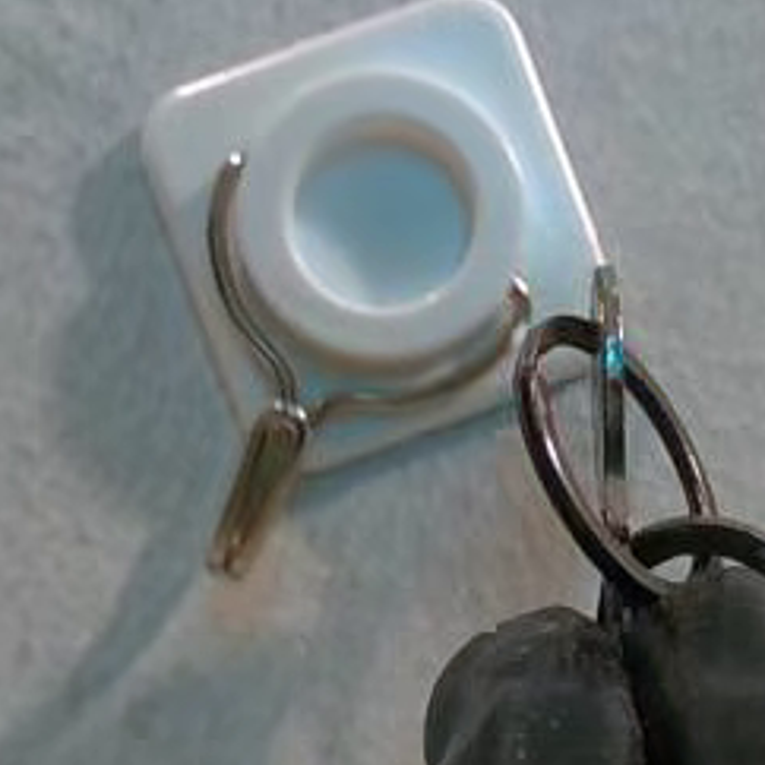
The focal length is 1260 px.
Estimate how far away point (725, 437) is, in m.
0.147
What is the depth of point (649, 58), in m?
0.144
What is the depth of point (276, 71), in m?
0.136
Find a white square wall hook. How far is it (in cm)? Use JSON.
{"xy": [374, 210], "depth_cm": 13.6}
